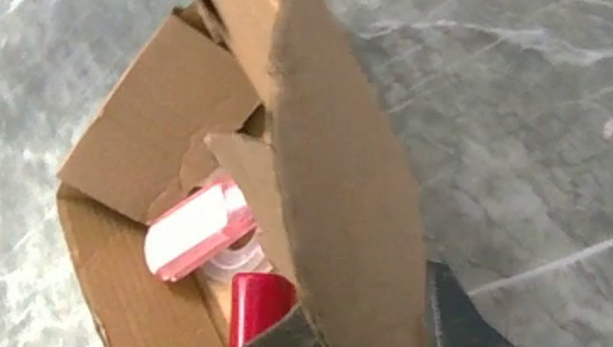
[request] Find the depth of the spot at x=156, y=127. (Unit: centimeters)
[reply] 30.2 cm from the camera.
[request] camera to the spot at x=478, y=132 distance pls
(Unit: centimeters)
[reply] The depth is 24.5 cm.
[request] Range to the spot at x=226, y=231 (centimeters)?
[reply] Around 28.7 cm.
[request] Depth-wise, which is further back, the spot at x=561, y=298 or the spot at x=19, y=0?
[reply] I think the spot at x=19, y=0.
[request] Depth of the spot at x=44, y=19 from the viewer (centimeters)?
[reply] About 47.8 cm from the camera.
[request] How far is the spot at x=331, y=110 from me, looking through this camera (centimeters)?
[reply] It's 8.5 cm away.
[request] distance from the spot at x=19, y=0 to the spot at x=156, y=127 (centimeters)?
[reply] approx 25.8 cm
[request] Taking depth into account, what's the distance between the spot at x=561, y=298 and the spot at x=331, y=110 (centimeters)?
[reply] Roughly 15.3 cm.
